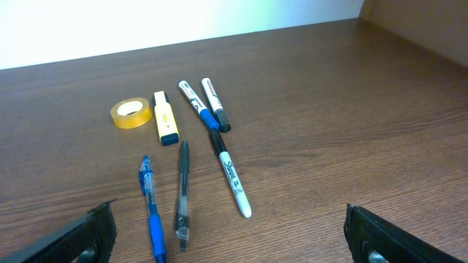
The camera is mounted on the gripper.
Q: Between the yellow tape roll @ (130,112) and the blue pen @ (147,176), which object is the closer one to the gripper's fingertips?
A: blue pen
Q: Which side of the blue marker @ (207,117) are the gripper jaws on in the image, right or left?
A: right
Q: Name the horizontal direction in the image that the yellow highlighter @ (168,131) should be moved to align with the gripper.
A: right
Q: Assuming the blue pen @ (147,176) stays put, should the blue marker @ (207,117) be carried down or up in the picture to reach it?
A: down
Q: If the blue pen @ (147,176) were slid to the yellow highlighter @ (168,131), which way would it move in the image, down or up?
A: up
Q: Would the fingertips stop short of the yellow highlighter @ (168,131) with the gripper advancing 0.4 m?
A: No
